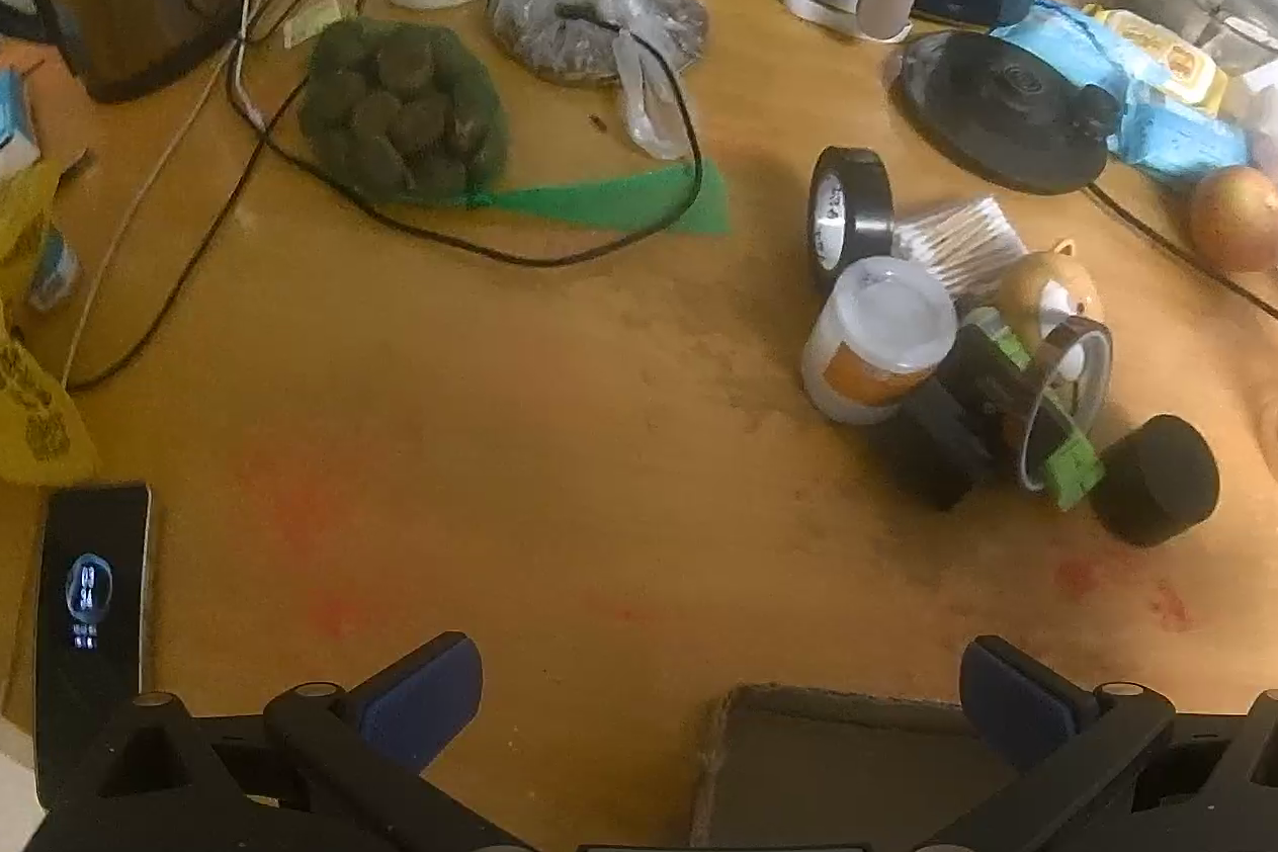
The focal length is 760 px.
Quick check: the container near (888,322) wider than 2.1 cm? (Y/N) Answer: Y.
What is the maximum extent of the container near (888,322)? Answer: 7.8 cm.
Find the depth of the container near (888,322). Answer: 29.5 cm.
